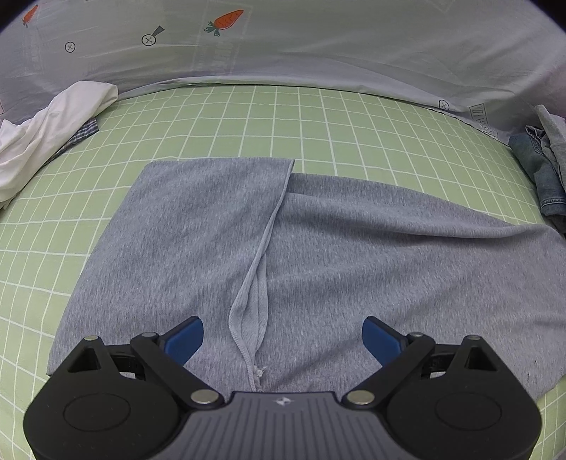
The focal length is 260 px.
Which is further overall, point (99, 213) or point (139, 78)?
point (139, 78)

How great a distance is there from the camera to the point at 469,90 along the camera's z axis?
14.46 inches

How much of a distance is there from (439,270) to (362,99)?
349 millimetres

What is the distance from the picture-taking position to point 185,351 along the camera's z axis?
4.27 inches

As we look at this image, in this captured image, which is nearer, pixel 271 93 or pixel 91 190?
pixel 91 190

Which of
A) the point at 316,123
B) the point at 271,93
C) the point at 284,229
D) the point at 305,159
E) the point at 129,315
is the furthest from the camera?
the point at 271,93

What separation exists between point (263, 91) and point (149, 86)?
0.762ft

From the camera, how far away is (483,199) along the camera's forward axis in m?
0.304

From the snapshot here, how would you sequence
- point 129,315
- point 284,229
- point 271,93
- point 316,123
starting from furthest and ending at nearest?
point 271,93 > point 316,123 > point 284,229 > point 129,315

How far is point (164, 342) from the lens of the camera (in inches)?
3.67

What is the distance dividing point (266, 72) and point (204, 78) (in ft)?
0.380

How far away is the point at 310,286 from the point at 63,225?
302 millimetres

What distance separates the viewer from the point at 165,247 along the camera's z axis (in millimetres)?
207

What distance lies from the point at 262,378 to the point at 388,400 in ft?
0.425

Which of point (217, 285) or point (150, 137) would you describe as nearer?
point (217, 285)

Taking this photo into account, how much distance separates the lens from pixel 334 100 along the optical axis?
392 millimetres

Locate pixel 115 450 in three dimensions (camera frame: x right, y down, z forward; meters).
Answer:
(-0.035, 0.040, 0.035)

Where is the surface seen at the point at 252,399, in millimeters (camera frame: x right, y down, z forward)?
(-7, 35, 59)

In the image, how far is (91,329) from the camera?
16.5 cm

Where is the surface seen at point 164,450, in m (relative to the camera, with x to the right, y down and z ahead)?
(-0.024, 0.039, 0.039)

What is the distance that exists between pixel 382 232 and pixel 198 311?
18.2cm

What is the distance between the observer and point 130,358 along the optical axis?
8.0 centimetres

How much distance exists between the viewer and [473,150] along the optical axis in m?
0.369
